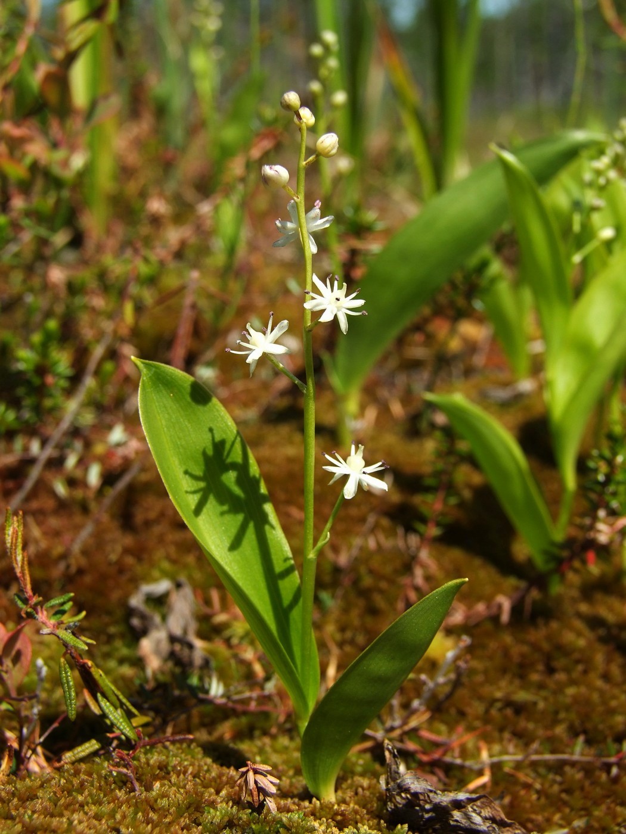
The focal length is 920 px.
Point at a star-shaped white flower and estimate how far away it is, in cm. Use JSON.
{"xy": [261, 342], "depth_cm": 13.4}
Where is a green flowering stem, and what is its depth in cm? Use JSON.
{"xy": [308, 418], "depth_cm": 13.5}
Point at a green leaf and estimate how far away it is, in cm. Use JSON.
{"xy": [228, 514], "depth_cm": 14.5}
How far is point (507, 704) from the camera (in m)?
0.18
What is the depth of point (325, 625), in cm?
19.2
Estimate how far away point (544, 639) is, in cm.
19.1
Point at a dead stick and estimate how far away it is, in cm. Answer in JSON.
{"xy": [62, 423], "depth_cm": 21.0}
